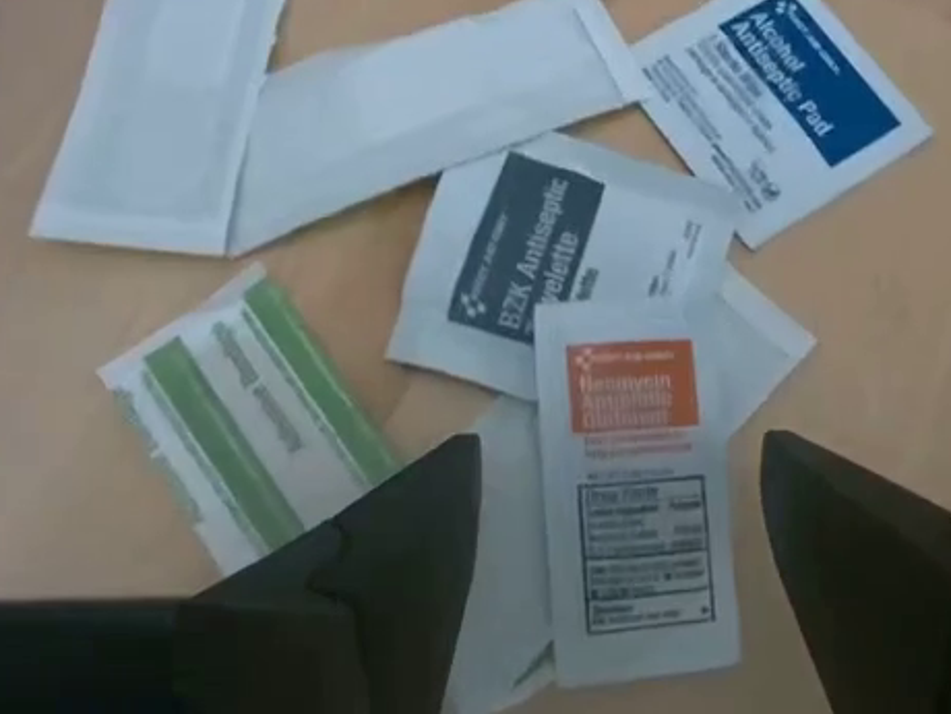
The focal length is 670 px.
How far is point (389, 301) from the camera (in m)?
0.124
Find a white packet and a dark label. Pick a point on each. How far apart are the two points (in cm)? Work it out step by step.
White packet: at (377, 114), depth ≈ 13.2 cm
Dark label: at (530, 241), depth ≈ 12.6 cm
Offset across the image ≈ 4.0 cm
Depth offset = 13.2 − 12.6 = 0.6 cm
Straight-line distance = √(offset across the image² + depth offset²) = √(4.0² + 0.6²) = 4.0 cm
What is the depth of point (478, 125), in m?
0.132
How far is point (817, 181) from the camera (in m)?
0.135
